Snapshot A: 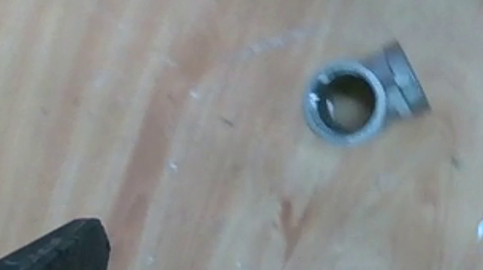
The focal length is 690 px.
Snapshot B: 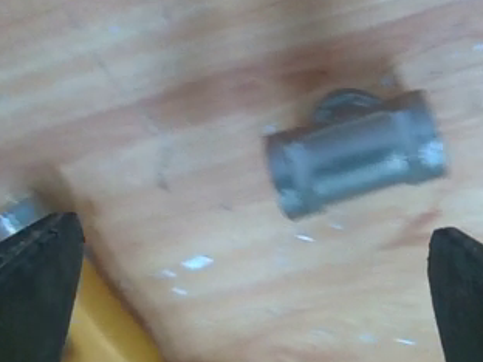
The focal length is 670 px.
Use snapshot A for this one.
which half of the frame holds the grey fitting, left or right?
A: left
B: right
B

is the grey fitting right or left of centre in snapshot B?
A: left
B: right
B

